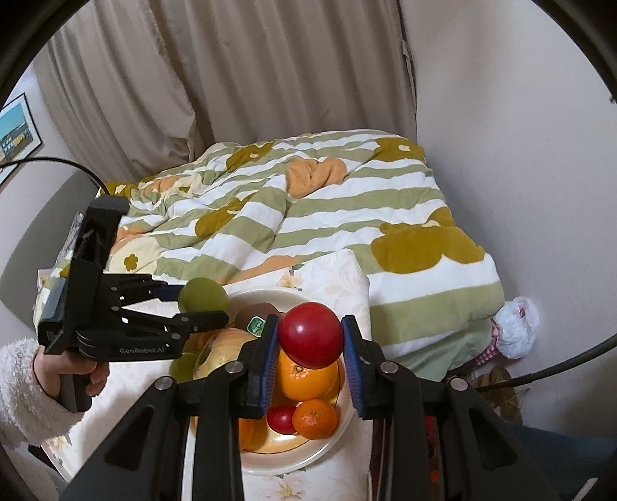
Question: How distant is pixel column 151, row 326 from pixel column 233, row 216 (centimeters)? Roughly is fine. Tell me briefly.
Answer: The distance from pixel column 233, row 216 to pixel column 151, row 326 is 57cm.

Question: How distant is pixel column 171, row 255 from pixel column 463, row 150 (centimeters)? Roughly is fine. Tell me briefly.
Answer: The distance from pixel column 463, row 150 to pixel column 171, row 255 is 106cm.

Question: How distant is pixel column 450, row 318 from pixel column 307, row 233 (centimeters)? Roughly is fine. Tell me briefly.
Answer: The distance from pixel column 307, row 233 to pixel column 450, row 318 is 41cm.

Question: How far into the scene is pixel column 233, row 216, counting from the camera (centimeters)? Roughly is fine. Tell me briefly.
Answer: From the lens, pixel column 233, row 216 is about 68cm away.

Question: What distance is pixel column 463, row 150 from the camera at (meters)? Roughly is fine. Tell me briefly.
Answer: The distance between the lens and pixel column 463, row 150 is 0.63m.

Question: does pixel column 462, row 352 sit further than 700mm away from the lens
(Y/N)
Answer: N

